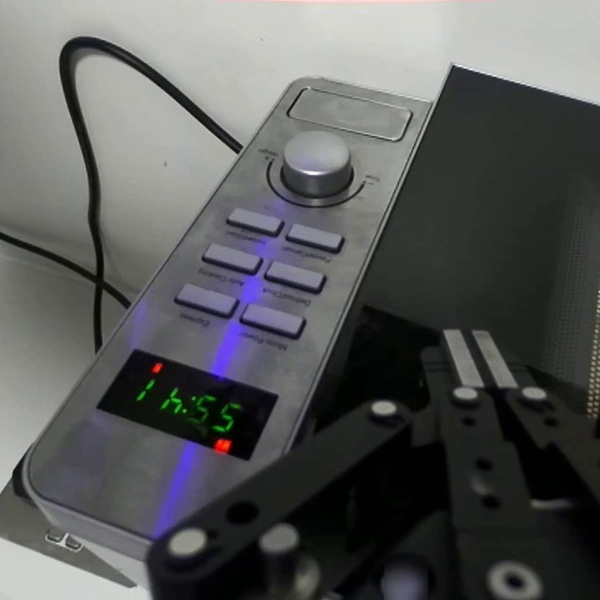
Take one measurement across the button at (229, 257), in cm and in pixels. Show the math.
True size ≈ 2.2 cm
Edges: (206, 251), (258, 266)
Size in pixels = √((258 - 206)² + (266 - 251)²) = 54 px
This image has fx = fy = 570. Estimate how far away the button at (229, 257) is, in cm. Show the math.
Distance from the camera = focal length × true size / size in pixels = 570 × 2.2 / 54 = 23.2 cm
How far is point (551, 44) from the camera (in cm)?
27.2
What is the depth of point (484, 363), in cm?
14.5
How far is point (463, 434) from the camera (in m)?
0.106
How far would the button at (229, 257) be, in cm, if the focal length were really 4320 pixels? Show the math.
Distance from the camera = focal length × true size / size in pixels = 4320 × 2.2 / 54 = 176.0 cm
